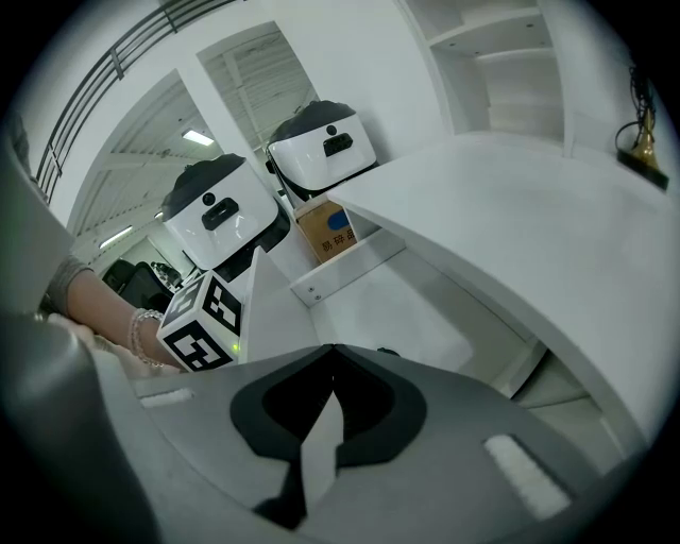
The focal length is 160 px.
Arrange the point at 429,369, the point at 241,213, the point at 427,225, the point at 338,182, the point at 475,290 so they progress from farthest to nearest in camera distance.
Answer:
the point at 338,182
the point at 241,213
the point at 475,290
the point at 427,225
the point at 429,369

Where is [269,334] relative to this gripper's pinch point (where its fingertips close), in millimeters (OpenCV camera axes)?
(-71, 23, 62)

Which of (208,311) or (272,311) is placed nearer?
(208,311)

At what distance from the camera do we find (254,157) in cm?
114.0

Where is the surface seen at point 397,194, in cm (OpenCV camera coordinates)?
(6.8, -8.1, 16.4)

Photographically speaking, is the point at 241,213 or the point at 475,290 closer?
the point at 475,290

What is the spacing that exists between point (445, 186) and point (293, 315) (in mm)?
284

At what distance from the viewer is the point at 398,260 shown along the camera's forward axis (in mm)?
353

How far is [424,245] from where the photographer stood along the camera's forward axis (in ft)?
0.340

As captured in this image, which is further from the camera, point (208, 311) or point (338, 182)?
point (338, 182)

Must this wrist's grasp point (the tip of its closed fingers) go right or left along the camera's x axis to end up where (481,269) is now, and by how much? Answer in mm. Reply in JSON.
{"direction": "right", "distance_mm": 81}

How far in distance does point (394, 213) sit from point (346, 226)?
0.480 m

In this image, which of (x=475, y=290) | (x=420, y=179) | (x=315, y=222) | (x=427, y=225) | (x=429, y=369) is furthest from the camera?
(x=315, y=222)

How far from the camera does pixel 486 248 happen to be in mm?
74

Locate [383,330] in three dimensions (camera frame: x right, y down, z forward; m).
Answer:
(0.078, 0.108, 0.258)

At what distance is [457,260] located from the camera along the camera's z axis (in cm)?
8.0

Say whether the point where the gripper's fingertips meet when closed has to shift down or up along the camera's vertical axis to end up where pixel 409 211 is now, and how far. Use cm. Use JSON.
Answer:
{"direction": "up", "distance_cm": 10.2}

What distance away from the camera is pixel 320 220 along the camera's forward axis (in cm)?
56.4

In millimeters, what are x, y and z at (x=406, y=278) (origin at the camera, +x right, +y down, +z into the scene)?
(141, 22, 311)

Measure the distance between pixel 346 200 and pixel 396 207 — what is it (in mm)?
87

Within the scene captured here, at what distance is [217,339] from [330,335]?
8.53 inches

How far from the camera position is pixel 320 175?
0.730 meters

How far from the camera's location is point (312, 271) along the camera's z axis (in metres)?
0.331

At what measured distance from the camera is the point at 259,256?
27.1cm

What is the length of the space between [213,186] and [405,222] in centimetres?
74.0

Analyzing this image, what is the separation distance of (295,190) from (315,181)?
0.495ft

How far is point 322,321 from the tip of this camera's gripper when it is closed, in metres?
0.229
